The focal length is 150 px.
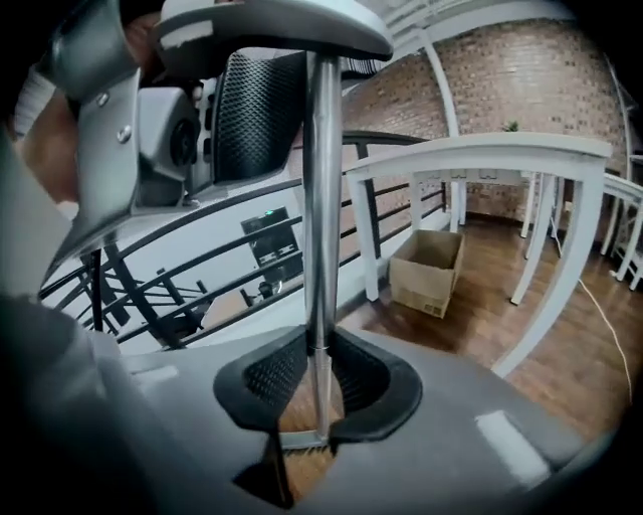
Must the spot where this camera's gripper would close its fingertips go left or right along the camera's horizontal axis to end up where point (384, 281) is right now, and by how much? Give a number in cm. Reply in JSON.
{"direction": "right", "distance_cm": 42.5}

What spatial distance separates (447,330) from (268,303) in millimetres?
885

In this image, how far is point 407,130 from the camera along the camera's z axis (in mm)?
1561

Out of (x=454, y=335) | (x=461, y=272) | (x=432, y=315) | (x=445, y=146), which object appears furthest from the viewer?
(x=461, y=272)

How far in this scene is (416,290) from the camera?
62.7 centimetres

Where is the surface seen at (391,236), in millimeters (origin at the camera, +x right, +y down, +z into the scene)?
(537, -157, 1118)

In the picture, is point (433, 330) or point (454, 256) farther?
point (454, 256)

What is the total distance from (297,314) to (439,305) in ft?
2.340

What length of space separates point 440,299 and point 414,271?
171 millimetres

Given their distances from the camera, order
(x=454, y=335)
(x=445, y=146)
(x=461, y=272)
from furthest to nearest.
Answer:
(x=461, y=272)
(x=454, y=335)
(x=445, y=146)

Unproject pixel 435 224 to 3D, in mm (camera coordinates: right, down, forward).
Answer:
(1197, -341, 1374)

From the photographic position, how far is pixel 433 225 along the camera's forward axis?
1.359 m

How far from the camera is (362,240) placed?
2.339 ft

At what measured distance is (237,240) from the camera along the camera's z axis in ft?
1.957

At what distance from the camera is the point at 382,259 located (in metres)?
1.059

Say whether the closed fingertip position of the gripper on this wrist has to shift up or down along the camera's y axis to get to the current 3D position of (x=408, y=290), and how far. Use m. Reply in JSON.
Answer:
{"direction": "down", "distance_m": 0.113}

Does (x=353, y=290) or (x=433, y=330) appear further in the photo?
(x=353, y=290)

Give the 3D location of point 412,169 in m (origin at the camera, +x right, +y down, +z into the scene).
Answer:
(0.261, -0.254, 0.367)

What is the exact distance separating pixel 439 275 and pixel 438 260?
435mm

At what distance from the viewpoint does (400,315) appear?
28.16 inches

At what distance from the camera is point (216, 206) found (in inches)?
20.26

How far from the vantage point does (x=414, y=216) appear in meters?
0.885

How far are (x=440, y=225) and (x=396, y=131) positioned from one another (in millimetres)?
1523

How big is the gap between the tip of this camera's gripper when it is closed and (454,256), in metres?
1.038

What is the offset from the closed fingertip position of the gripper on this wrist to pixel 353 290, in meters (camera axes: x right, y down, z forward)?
(0.202, 0.157, 0.833)

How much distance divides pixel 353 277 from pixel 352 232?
0.926 feet
